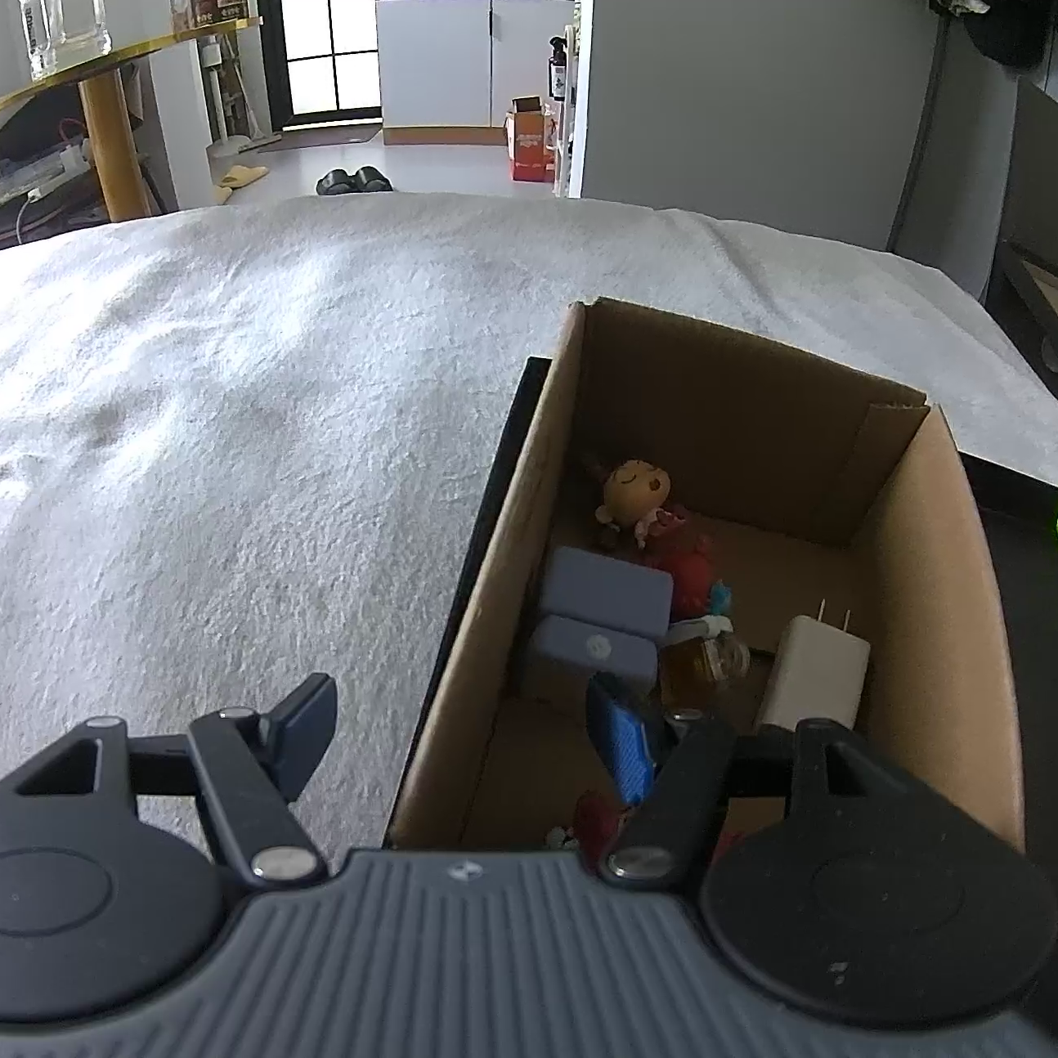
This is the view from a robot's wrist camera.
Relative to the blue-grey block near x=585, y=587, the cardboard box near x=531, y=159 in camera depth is farther.
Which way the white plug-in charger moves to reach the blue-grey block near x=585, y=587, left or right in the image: left.
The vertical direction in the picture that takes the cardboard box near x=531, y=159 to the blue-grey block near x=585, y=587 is down.
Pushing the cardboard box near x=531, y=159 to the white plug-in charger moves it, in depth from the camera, closer
